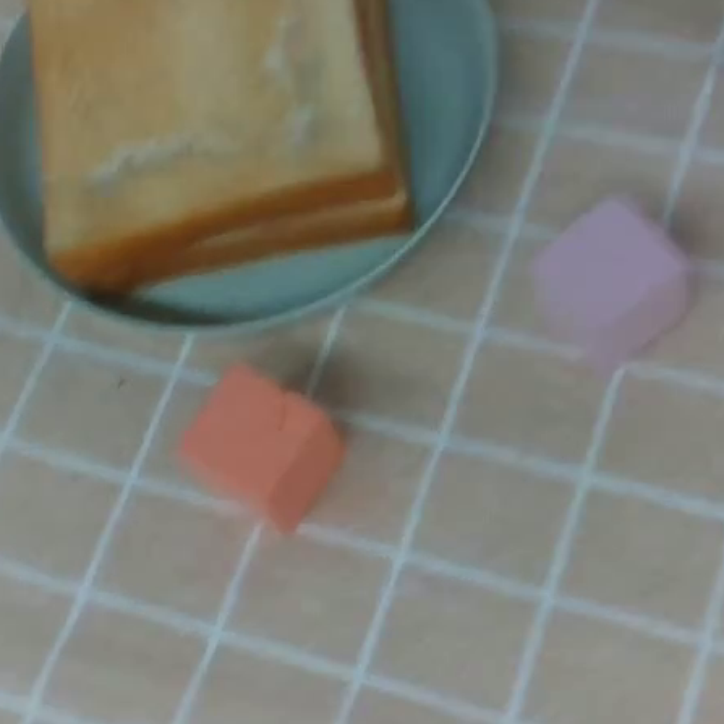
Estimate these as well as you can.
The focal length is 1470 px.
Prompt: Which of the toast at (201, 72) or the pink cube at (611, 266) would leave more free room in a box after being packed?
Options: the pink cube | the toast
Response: the pink cube

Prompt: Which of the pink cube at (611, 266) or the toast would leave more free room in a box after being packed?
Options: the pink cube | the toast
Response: the pink cube

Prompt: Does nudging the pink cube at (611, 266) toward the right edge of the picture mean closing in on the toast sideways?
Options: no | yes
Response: no

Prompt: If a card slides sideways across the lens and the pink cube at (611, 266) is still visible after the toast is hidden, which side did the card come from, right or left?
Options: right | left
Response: left

